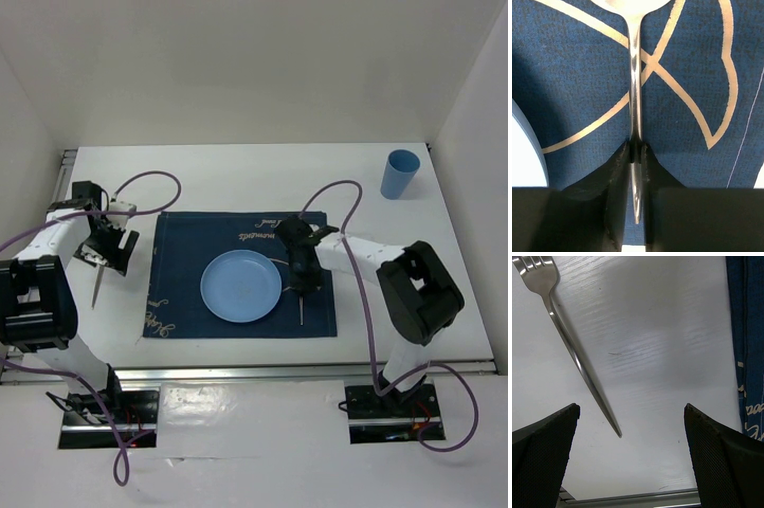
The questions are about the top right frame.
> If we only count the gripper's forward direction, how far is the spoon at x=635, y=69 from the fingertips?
0.011 m along the approach axis.
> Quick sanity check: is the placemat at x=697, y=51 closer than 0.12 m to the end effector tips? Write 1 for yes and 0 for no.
1
